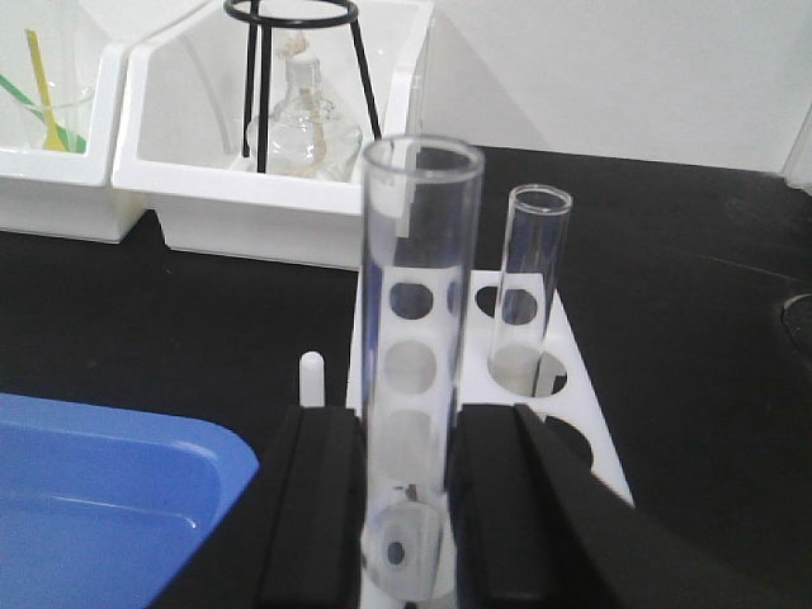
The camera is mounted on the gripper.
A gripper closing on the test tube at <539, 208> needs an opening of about 1.5cm.
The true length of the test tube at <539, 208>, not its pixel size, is 5.7cm.
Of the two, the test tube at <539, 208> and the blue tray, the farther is the blue tray.
